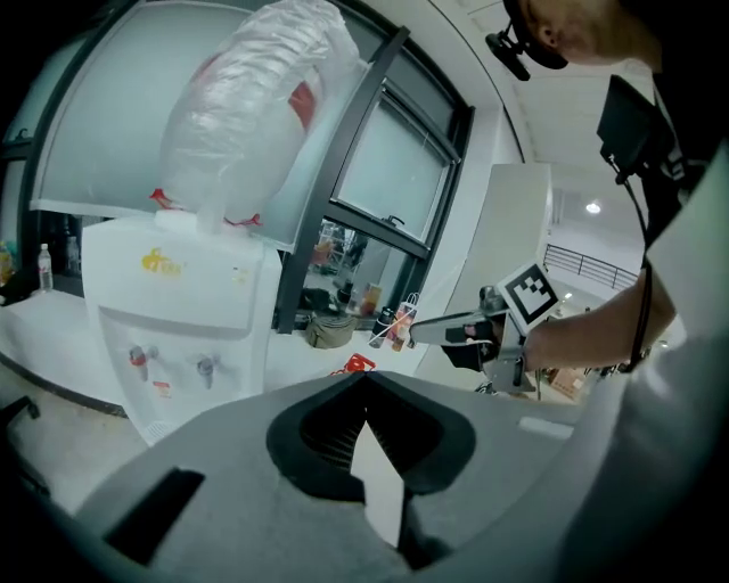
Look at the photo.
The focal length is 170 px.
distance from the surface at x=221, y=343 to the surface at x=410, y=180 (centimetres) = 127.4
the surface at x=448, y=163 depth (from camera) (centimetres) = 113.2
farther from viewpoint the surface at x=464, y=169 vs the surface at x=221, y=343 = surface at x=464, y=169
